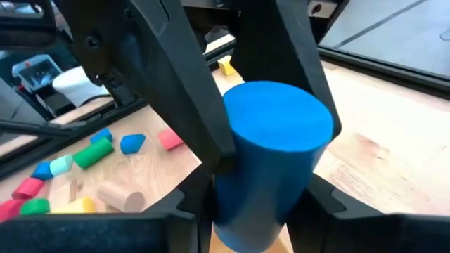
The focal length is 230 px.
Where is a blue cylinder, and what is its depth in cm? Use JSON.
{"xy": [280, 119], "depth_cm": 5.5}
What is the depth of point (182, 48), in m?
0.058
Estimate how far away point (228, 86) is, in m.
0.467
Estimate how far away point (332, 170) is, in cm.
25.5
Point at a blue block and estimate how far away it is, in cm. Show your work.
Position in the image: (131, 141)
Opposite edges: (131, 135), (134, 152)
Size in pixels = sqrt((134 - 131)^2 + (152 - 135)^2) = 17 px
True size ≈ 3.1 cm
Depth = focal length * true size / size in pixels = 230 * 3.1 / 17 = 41.9 cm
